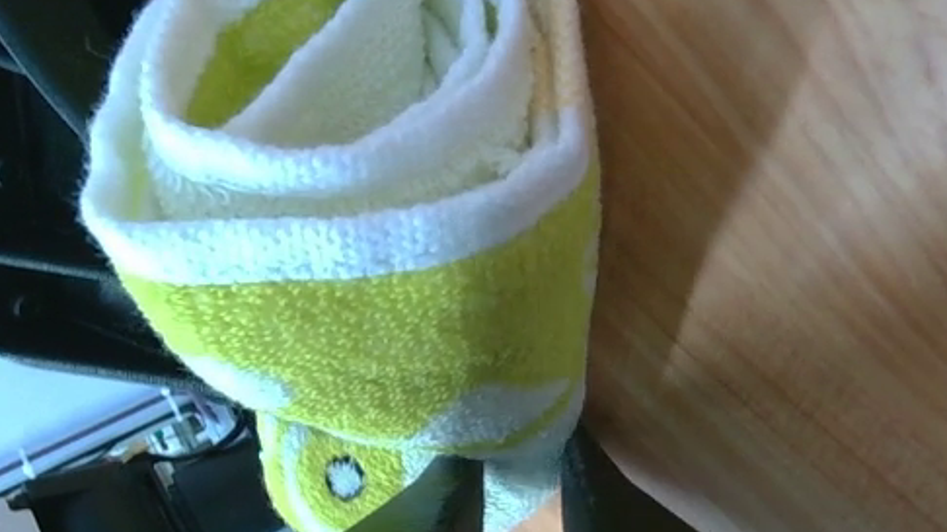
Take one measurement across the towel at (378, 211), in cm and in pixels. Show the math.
Real span ≈ 6.0 cm
Edges: (80, 211), (599, 211)
Apparent span = 599 - 80 = 519 px
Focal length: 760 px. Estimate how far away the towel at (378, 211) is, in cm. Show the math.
Distance from the camera = focal length * real span / apparent span = 760 * 6.0 / 519 = 8.8 cm
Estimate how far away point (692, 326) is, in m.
0.11
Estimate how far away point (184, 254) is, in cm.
8.2
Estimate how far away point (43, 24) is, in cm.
12.6
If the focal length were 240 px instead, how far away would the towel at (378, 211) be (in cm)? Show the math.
Distance from the camera = focal length * real span / apparent span = 240 * 6.0 / 519 = 2.8 cm
